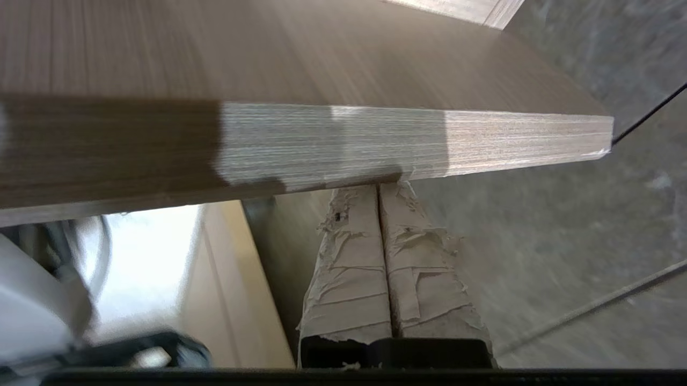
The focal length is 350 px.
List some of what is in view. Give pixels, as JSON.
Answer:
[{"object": "wood-grain board", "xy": [408, 139]}]

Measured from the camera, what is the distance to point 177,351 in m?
0.32

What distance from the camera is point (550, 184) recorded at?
12.38 inches

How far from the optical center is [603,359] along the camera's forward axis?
1.029 ft
